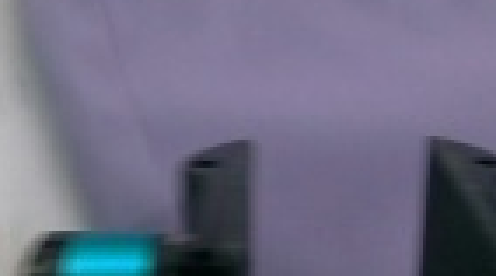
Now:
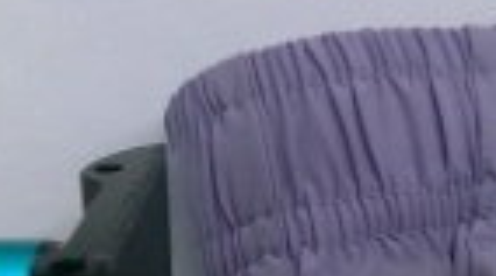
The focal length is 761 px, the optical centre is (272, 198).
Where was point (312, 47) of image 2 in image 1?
out of view
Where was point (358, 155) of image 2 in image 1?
out of view
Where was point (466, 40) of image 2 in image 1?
out of view
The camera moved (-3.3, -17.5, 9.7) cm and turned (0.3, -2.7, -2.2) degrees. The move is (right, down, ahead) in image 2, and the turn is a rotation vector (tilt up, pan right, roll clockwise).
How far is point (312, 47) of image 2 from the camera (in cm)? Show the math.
In image 1: out of view, so can't triangulate
Depth by eye: about 13.4 cm
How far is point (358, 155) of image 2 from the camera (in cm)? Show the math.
In image 1: out of view, so can't triangulate
Depth by eye: about 12.7 cm
